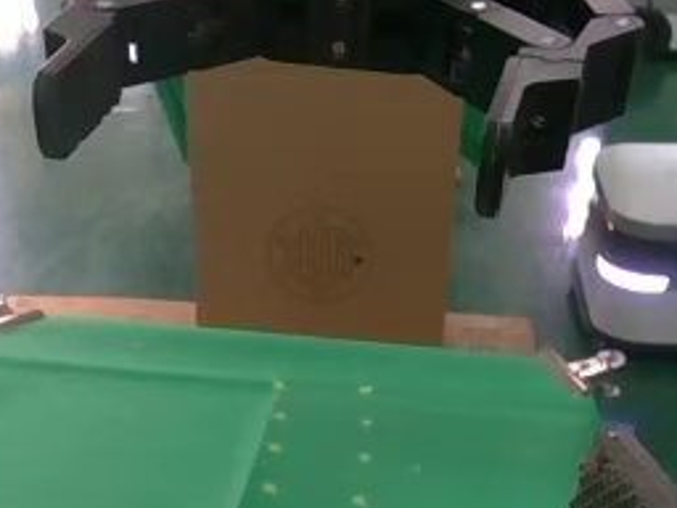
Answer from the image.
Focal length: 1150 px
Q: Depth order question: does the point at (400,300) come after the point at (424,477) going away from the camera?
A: yes
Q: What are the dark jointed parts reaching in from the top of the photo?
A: The robot's gripper fingers
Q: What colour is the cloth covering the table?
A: Green
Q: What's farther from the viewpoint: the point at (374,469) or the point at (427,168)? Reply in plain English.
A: The point at (427,168), by depth.
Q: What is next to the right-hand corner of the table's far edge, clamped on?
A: A shiny metal clip is clamped on the table next to that corner.
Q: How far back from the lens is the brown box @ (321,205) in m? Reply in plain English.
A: 1.82 meters or so.
